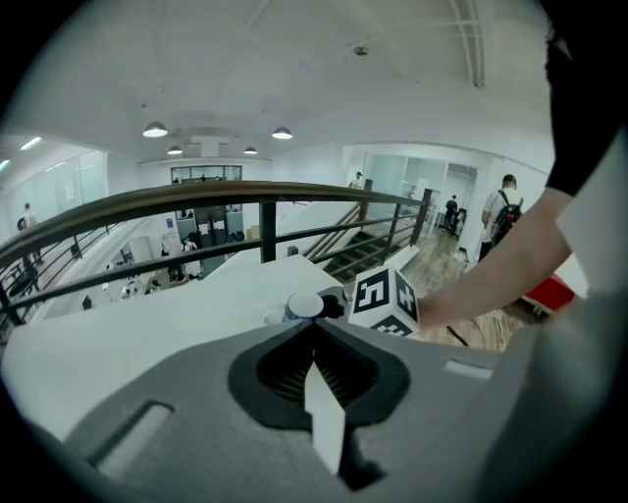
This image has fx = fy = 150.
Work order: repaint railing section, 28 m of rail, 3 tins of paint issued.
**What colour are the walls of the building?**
The walls are white.

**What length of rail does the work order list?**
28 m of rail

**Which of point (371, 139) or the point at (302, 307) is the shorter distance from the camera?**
the point at (302, 307)

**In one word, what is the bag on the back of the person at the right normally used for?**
Carrying

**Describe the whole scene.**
A gripper with dark jaws points over a white surface on an upper level of a bright indoor space, next to a railing. Someone's arm reaches in from the right beside a cube with black and white markers. Other people can be seen in the background, some of them on the floor below.

